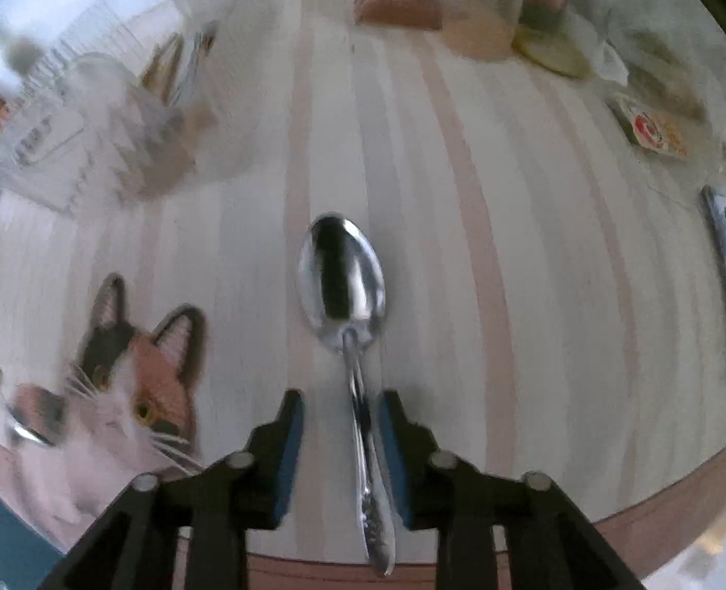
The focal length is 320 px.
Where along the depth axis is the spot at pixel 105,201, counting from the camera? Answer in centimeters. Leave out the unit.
17.0
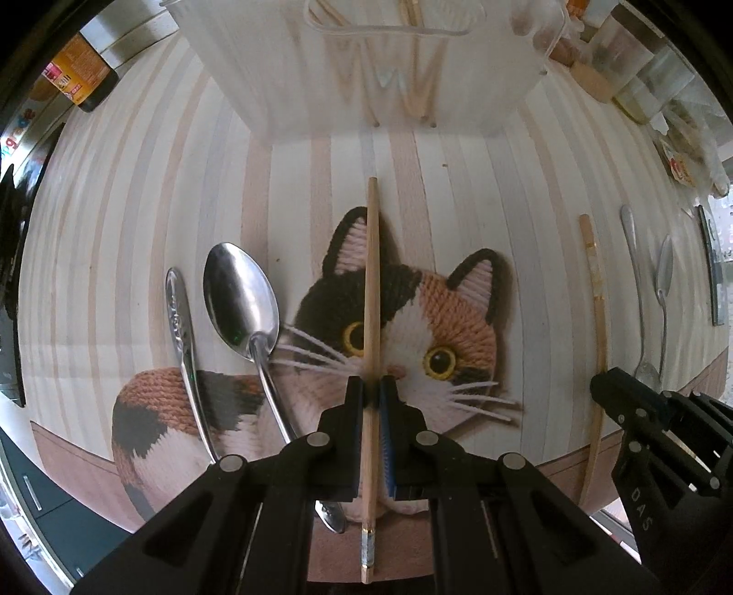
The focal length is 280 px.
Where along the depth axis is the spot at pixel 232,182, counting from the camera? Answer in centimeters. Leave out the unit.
13.3
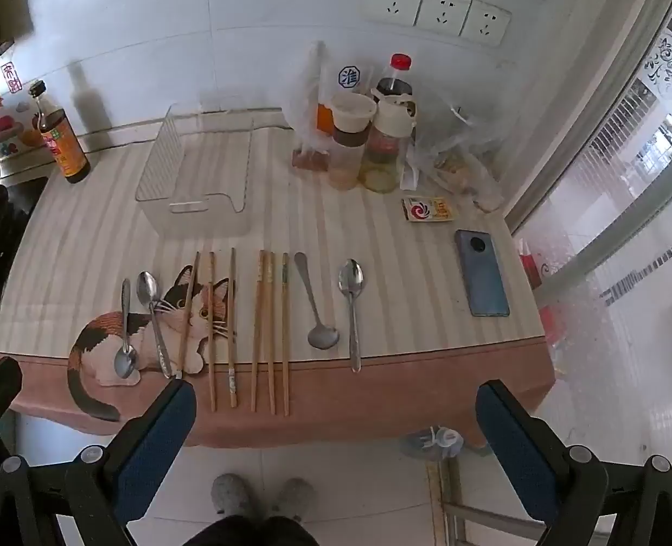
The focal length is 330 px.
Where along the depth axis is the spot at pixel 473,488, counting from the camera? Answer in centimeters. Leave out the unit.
85.0
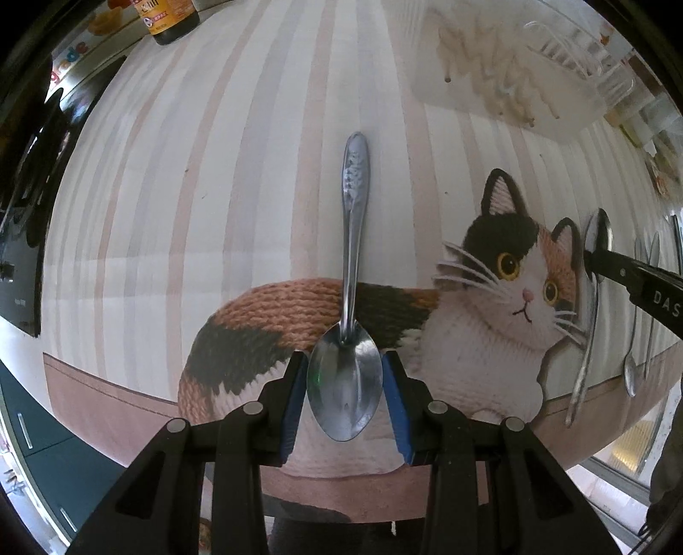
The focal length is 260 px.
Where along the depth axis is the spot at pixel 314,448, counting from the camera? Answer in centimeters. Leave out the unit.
11.4
